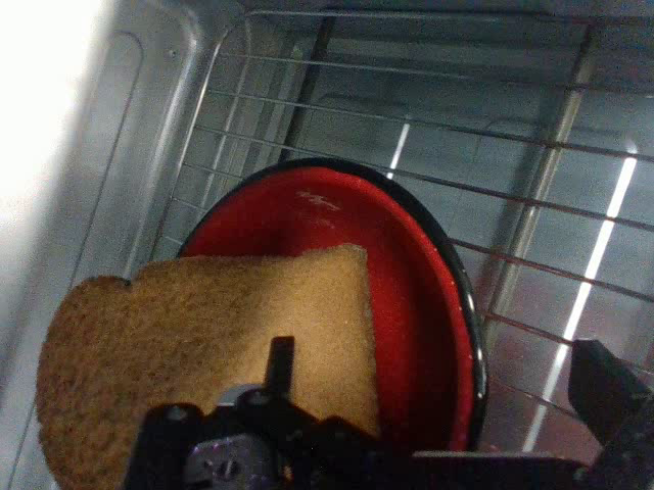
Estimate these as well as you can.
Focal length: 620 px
Question: What distance is there between point (1,192) and point (264,240)? Report lengths in centimetres. Just the number.
Answer: 13.8

Question: So how far away from us is point (264,240) in this picture? Report lengths in centimetres. Just the number.
Answer: 30.8

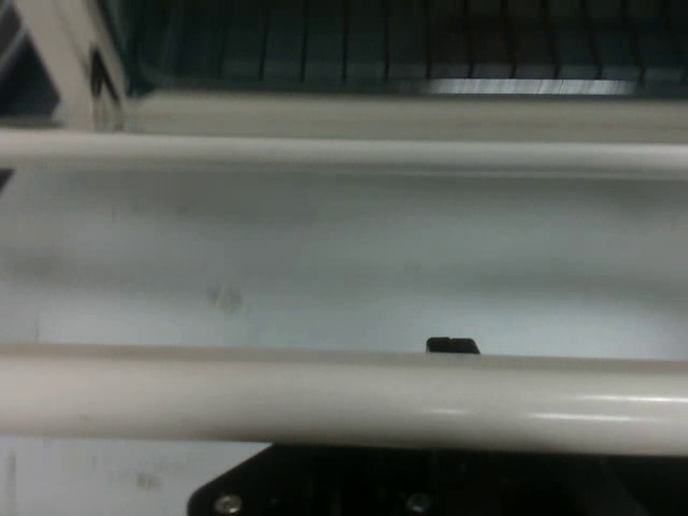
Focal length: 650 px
Question: What distance is there between point (671,318) and point (547,198)? Report lengths in centimetres. Just the number.
Answer: 9.0

Question: So how far away from us is point (74,317) in this picture? Report lengths in centimetres. Just the number.
Answer: 34.0

